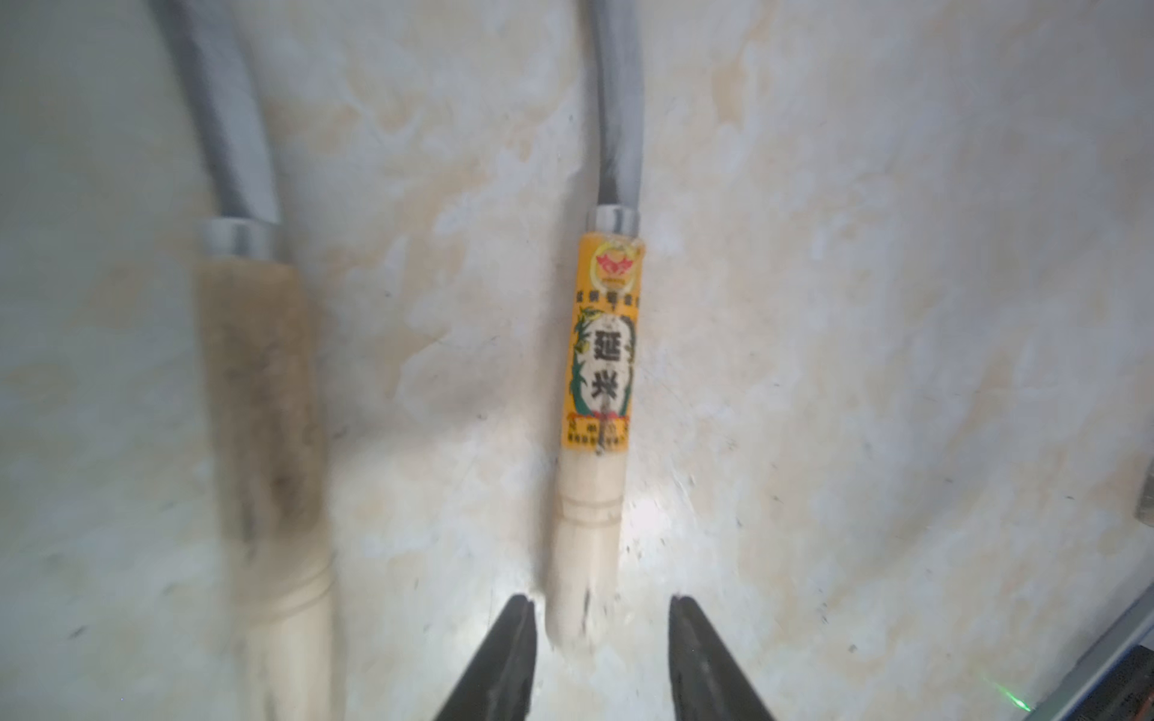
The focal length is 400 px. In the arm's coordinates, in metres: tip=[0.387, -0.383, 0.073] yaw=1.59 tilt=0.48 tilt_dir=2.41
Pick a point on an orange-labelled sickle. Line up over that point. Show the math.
Orange-labelled sickle: pixel (601, 349)
Going straight down, the gripper lands at: (551, 530)
Gap right in the picture ≈ 0.012 m
Gap up in the picture ≈ 0.055 m
Picture right, in the arm's axes = (cos(yaw), sin(yaw)) = (cos(1.59), sin(1.59)) = (-0.019, 1.000)
Picture up, in the arm's axes = (-sin(yaw), cos(yaw)) = (-1.000, -0.019)
Move = gap right × picture right + gap up × picture up = 0.012 × (-0.019, 1.000) + 0.055 × (-1.000, -0.019) = (-0.055, 0.011) m
Goal = tip + move = (0.387, -0.383) + (-0.055, 0.011) = (0.332, -0.372) m
Length of the move = √((-0.055)² + 0.011²) = 0.056 m
Lined up before moving (within 0.02 m)? 0.056 ≥ 0.02, so no
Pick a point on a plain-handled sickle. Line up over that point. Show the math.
Plain-handled sickle: pixel (262, 388)
Going straight down, the gripper lands at: (551, 530)
Gap right in the picture ≈ -0.072 m
Gap up in the picture ≈ 0.048 m
Picture right, in the arm's axes = (cos(yaw), sin(yaw)) = (cos(1.59), sin(1.59)) = (-0.019, 1.000)
Picture up, in the arm's axes = (-sin(yaw), cos(yaw)) = (-1.000, -0.019)
Move = gap right × picture right + gap up × picture up = -0.072 × (-0.019, 1.000) + 0.048 × (-1.000, -0.019) = (-0.047, -0.073) m
Goal = tip + move = (0.387, -0.383) + (-0.047, -0.073) = (0.340, -0.456) m
Length of the move = √((-0.047)² + (-0.073)²) = 0.087 m
Lined up before moving (within 0.02 m)? 0.087 ≥ 0.02, so no
